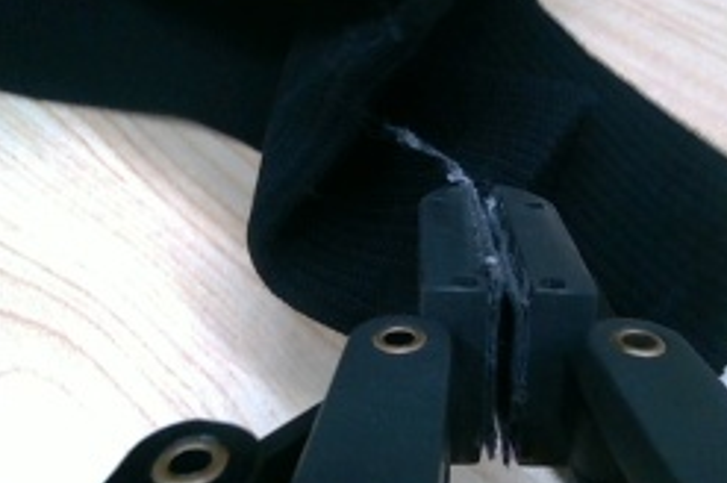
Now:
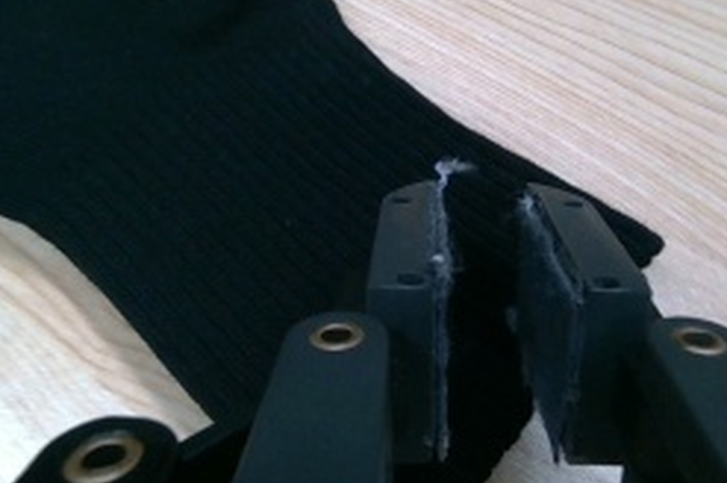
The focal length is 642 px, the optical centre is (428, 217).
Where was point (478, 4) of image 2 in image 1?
[671, 23]
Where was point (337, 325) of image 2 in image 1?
on the gripper
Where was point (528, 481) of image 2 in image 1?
out of view
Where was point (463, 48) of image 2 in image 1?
[660, 66]
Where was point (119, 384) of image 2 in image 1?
hidden
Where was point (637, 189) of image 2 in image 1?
out of view
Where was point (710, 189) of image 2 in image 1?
out of view
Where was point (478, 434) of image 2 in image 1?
hidden
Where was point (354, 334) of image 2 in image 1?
on the gripper
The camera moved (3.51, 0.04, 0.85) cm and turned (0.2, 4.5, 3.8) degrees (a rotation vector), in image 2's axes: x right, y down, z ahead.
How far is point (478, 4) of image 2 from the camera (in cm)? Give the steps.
Same point in image 1: (671, 23)
Lens distortion: small
Without the rotation = (671, 23) rotated by (-0.2, -4.5, -3.8) degrees = (602, 17)
Shift in x = 602 − 478 = 124 px
Pixels from centre = 602 − 428 = 174 px
Depth = (focal length × move right − pixels from centre × move ahead) ÷ shift = (642 × 3.51 − 174 × 0.85) ÷ 124 = (2253.42 − 147.9) ÷ 124 = 2105.52 ÷ 124 = 17.0 cm
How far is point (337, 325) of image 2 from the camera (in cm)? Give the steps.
Same point in image 1: it moves with the camera, so can't triangulate
Estimated depth ≈ 7.1 cm
